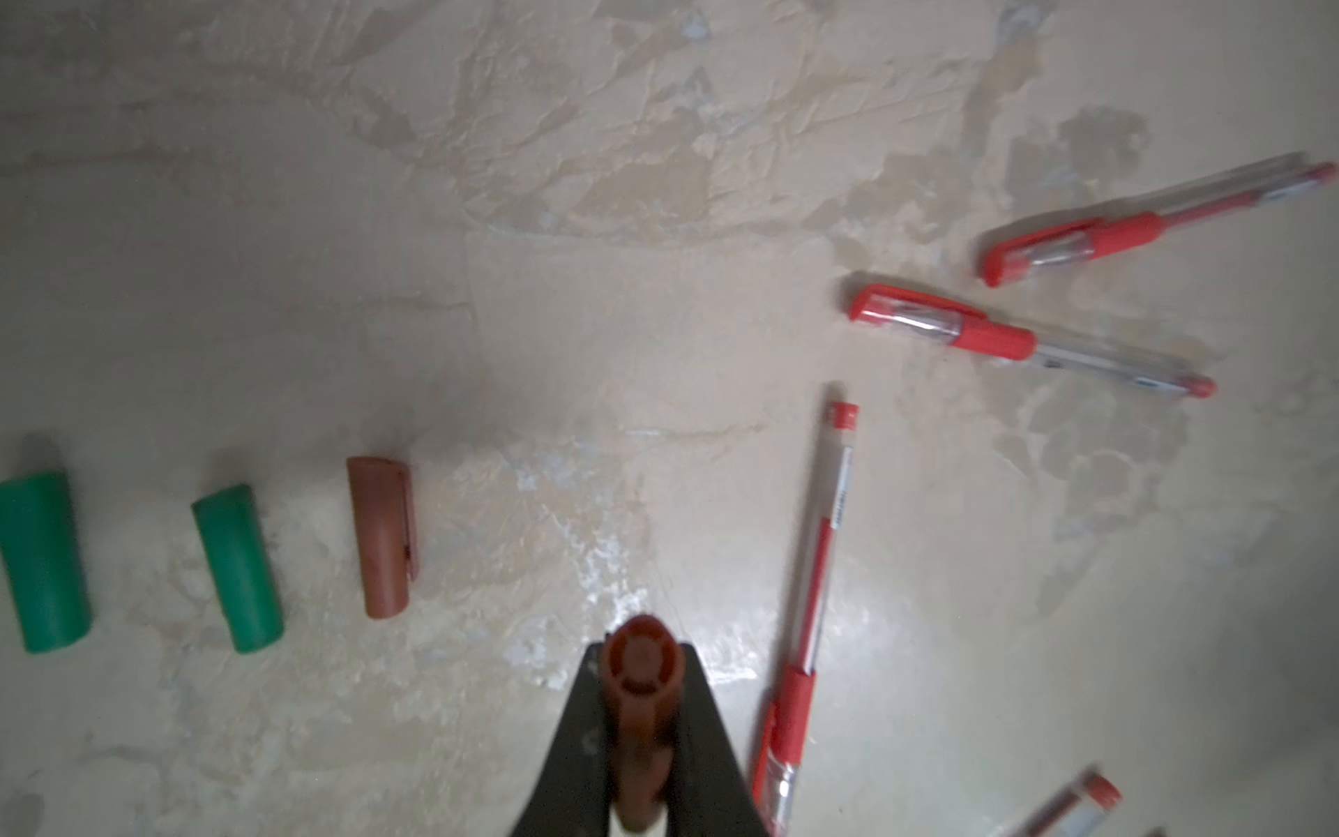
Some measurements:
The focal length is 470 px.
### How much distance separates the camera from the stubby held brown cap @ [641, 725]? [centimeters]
roughly 7.0 cm

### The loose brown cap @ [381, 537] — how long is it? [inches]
roughly 1.7 in

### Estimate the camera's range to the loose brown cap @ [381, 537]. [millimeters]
roughly 129 mm

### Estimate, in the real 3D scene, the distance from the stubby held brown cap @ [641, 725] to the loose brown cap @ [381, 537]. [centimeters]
roughly 9.4 cm

